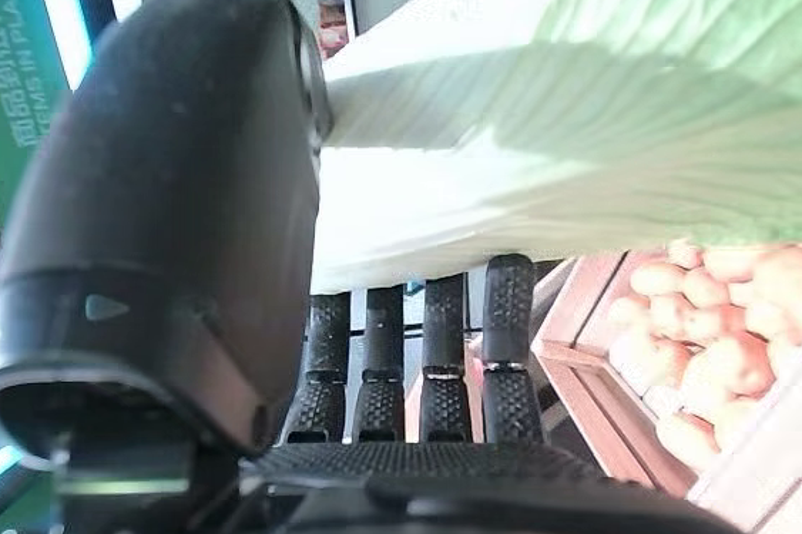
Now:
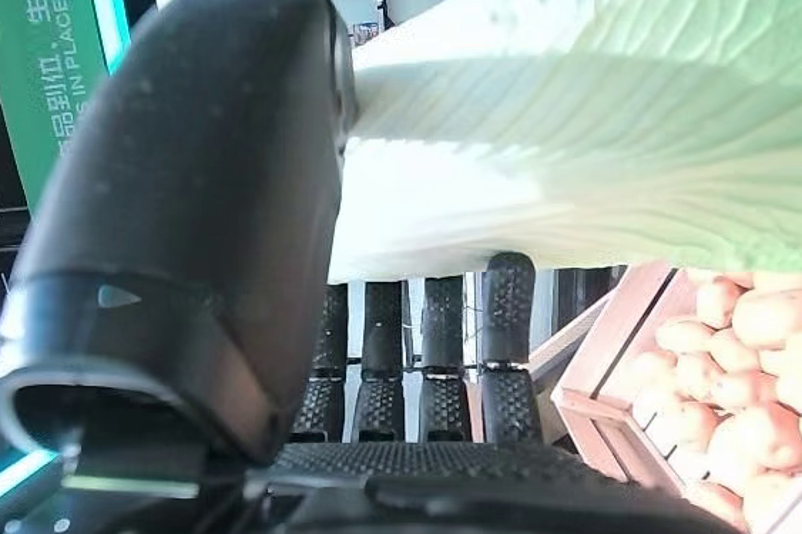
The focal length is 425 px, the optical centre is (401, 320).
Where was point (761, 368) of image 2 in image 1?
[730, 300]
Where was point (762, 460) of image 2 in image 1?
[733, 387]
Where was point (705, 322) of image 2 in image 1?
[677, 263]
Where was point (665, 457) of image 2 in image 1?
[641, 397]
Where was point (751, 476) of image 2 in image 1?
[722, 403]
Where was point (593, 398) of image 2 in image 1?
[572, 347]
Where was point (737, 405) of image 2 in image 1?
[708, 336]
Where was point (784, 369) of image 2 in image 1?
[752, 299]
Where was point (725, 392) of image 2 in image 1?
[697, 326]
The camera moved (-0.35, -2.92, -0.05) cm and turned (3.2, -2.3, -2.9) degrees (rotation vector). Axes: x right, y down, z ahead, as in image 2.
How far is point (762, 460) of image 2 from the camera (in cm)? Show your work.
In image 1: (733, 387)
Lens distortion: small
With the camera's turn undone = (733, 387) rotated by (-3.2, 2.3, 2.9) degrees = (761, 432)
Disparity in y = 432 - 460 = -28 px
Pixels from centre = 432 - 320 = 112 px
Depth = (focal length * move down - pixels from centre * move ahead) / disparity = (425 * (-2.92) - 112 * (-0.05)) / (-28) = (-1241 - (-5.6)) / (-28) = -1235.4 / (-28) = 44.1 cm
